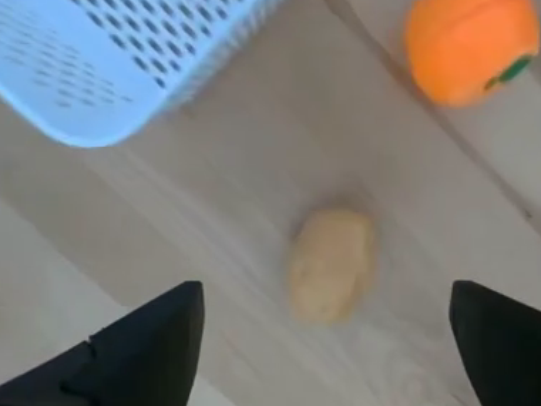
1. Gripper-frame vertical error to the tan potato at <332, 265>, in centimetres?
down by 3.7 centimeters
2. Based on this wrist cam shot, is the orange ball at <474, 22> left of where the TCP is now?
nope
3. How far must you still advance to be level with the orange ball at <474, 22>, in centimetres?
9.4 centimeters
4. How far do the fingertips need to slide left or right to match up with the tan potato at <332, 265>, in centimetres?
right by 1.0 centimeters
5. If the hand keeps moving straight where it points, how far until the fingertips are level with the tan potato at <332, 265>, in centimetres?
10.3 centimeters
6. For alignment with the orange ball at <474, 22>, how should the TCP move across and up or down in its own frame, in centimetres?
right by 6.0 centimeters, up by 6.9 centimeters
